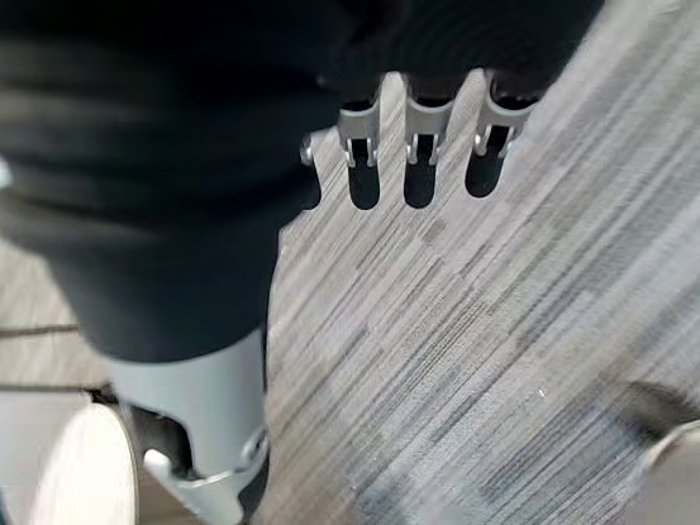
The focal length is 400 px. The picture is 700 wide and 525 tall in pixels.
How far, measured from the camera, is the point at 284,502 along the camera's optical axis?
2.703ft

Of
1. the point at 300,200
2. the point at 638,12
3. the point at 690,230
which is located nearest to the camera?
the point at 300,200

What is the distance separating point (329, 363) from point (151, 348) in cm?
83.1

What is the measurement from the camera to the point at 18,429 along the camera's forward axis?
135.0cm

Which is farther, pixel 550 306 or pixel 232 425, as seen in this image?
pixel 550 306

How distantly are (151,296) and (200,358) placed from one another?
13 millimetres

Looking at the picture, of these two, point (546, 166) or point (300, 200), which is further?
point (546, 166)

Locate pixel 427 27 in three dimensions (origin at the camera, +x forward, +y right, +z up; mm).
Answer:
(63, 12, 36)

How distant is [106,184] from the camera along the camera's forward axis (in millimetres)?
49

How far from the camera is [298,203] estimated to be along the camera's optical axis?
6.6 cm

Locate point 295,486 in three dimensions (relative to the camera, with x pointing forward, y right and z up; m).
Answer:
(0.817, -0.113, -0.469)

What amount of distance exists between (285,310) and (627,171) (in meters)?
0.748

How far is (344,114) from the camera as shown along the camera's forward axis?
0.110 meters

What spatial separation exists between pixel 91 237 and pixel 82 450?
1.102m

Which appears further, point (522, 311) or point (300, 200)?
point (522, 311)

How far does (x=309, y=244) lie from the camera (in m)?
1.034

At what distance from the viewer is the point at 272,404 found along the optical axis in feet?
3.067

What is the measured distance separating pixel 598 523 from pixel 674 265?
0.351m

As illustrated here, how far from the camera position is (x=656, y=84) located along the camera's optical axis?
61.8 cm

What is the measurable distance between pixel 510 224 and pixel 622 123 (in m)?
0.213

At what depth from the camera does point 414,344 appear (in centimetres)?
75.0

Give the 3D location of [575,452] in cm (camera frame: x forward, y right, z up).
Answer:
(54.6, 31.0, -26.1)

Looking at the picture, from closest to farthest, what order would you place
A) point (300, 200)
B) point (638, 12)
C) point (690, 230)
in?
point (300, 200) < point (690, 230) < point (638, 12)
